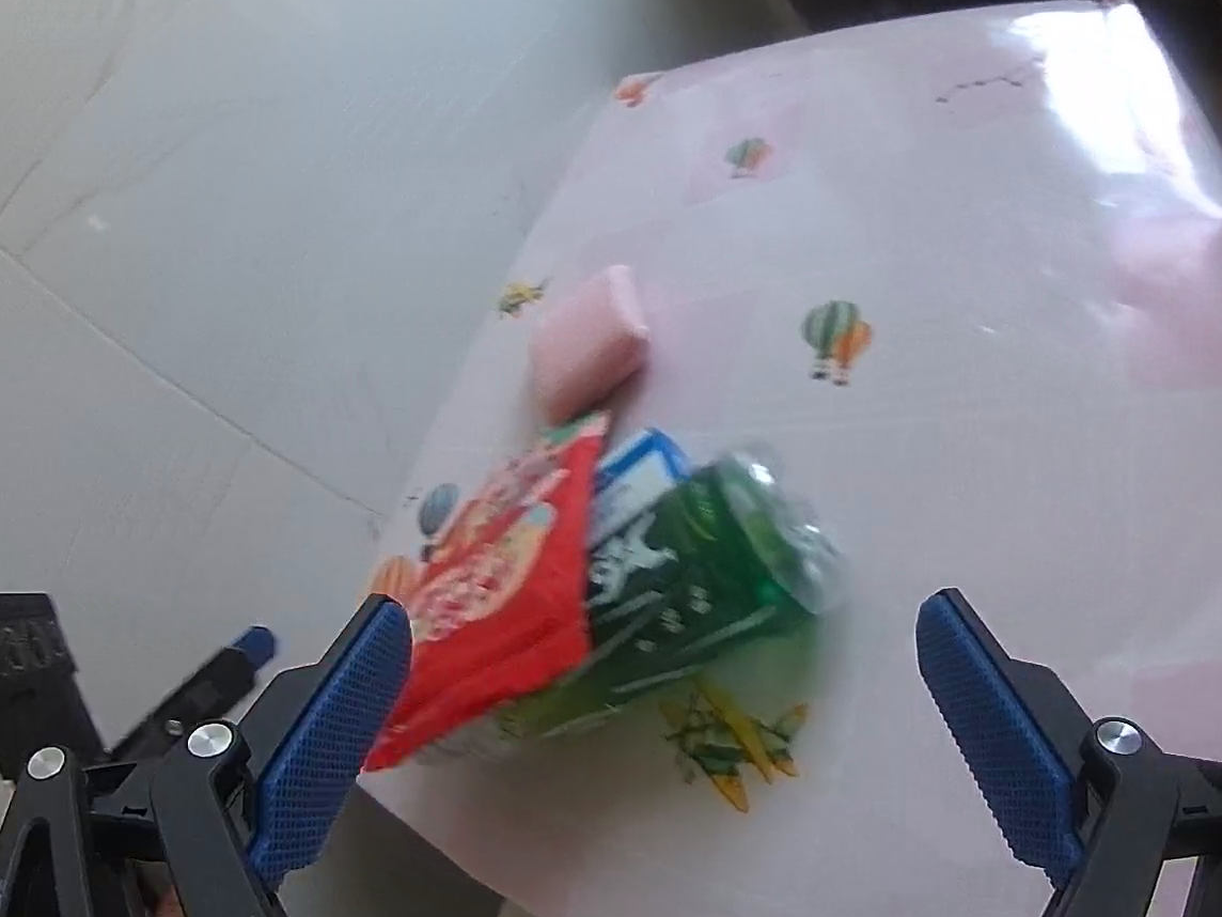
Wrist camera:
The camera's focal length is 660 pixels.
> Using screen coordinates where y increases downward, is the dy needed to move a cursor from the red snack packet @ <498, 602> to the pink sponge positive or negative?
negative
> If a photographer sorted just the red snack packet @ <498, 602> and the pink sponge into near and far layers, would the pink sponge go in the foreground or the background?
the background
